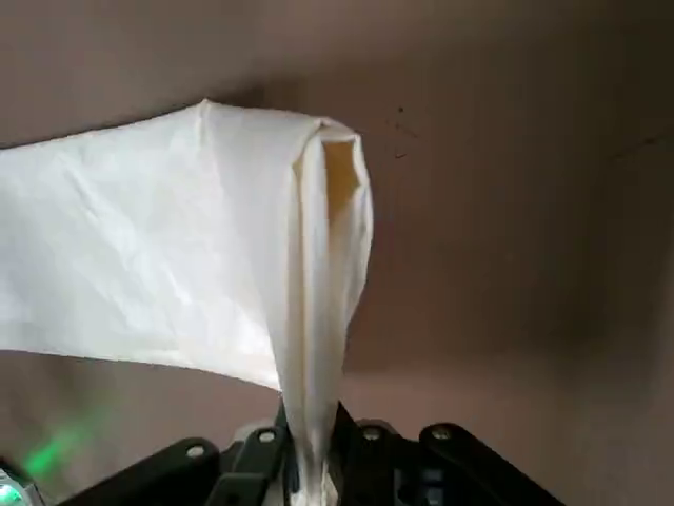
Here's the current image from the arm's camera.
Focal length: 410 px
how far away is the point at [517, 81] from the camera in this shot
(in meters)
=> 0.222
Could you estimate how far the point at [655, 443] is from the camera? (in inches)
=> 11.0
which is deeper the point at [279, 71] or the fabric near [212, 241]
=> fabric near [212, 241]
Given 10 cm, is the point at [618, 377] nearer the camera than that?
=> no
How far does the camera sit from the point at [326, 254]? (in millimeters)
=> 111
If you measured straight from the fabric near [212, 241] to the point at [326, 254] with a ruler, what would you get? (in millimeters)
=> 252
